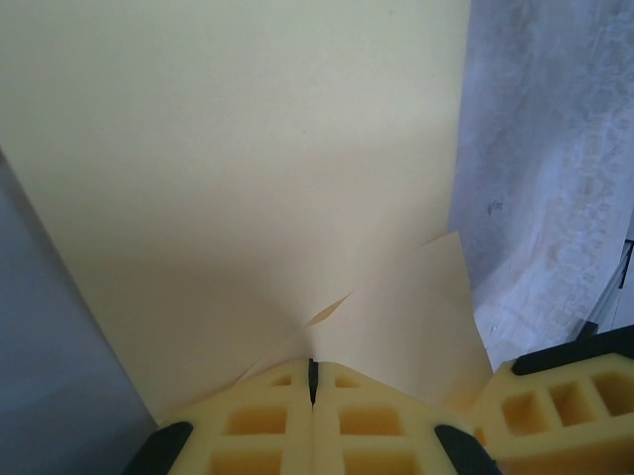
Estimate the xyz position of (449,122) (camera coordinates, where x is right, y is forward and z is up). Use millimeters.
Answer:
(42, 117, 36)

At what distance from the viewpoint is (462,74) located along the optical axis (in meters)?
0.115

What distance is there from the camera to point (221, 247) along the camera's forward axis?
0.071 metres

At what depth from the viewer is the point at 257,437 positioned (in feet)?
0.196

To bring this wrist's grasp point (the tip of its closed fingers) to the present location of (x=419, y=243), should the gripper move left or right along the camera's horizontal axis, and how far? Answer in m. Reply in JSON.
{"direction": "right", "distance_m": 0.033}

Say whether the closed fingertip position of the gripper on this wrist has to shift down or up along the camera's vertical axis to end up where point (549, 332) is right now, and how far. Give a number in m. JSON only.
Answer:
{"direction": "down", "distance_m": 0.035}

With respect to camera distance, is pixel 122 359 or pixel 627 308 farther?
pixel 627 308

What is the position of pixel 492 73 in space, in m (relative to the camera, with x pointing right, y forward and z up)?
(0.061, 0.129, 0.056)

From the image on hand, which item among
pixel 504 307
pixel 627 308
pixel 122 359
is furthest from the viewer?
pixel 627 308

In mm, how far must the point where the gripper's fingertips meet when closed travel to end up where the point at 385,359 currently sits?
36

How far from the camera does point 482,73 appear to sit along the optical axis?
0.410 feet

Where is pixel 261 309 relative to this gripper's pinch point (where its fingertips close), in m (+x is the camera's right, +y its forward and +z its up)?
(-0.011, -0.013, 0.020)

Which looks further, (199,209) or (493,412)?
(493,412)

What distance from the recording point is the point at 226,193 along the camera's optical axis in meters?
0.069

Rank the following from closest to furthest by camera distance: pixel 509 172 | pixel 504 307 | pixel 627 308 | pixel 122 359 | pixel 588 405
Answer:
1. pixel 122 359
2. pixel 588 405
3. pixel 509 172
4. pixel 504 307
5. pixel 627 308

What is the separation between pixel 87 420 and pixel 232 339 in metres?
0.027

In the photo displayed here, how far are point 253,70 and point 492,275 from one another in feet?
0.487

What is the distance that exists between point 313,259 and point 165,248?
0.035 m

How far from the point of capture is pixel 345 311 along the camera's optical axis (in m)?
0.101

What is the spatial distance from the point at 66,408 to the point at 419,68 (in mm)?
104

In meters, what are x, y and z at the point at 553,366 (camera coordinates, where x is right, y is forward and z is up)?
(0.068, 0.109, -0.035)

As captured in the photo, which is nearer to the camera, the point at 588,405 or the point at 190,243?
the point at 190,243

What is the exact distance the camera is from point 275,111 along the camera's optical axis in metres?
0.072

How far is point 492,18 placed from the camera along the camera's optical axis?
12.1 cm

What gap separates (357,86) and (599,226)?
348mm

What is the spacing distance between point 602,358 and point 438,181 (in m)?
0.066

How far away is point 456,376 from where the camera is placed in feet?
0.501
